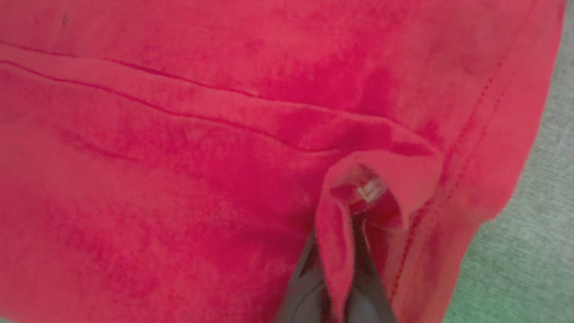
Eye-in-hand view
Q1. What's the depth of the surface at (x=259, y=319) in this frame?
A1. It's about 9 centimeters away.

Q2. If I drew a straight line from the surface at (x=455, y=115) to the surface at (x=259, y=319), how long would it be?
A2. Somewhere around 9 centimeters.

Q3. Which of the surface at (x=455, y=115) and the surface at (x=9, y=197) is at the front, depth-wise?
A3. Closer: the surface at (x=455, y=115)

